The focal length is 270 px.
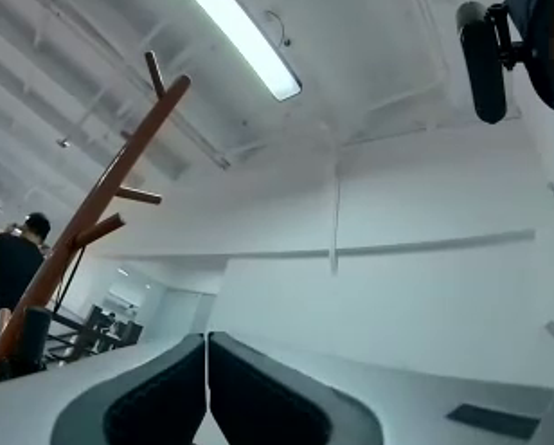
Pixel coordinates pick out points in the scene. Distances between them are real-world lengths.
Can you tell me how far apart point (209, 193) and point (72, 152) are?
231.1cm

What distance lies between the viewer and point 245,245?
241.7 centimetres

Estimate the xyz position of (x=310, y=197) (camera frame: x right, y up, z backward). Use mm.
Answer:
(285, 212, -2362)

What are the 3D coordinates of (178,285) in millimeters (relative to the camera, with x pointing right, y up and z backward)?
(-1320, -895, -3532)

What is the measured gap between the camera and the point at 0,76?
2.050 meters

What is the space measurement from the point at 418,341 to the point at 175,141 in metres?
3.046

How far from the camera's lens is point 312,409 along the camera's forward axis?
6.7 centimetres

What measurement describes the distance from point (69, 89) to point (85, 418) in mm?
3594

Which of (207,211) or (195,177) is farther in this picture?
(195,177)

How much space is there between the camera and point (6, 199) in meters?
3.747

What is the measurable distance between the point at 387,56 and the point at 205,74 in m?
1.510

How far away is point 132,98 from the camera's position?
2.508 meters

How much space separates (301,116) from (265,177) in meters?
0.710

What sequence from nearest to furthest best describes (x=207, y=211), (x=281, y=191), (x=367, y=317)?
(x=367, y=317)
(x=281, y=191)
(x=207, y=211)

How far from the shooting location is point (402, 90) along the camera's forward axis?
2.039 metres

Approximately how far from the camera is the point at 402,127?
2235 mm

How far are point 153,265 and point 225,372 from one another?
12.114 feet

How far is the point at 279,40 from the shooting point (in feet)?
5.962

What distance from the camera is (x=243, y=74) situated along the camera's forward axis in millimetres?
2174

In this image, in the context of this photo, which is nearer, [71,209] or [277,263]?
[277,263]

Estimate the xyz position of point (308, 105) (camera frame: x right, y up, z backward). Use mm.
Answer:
(309, 1023, -2336)

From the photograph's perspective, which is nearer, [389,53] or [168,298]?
[389,53]

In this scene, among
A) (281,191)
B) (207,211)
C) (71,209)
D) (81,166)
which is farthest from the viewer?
(71,209)
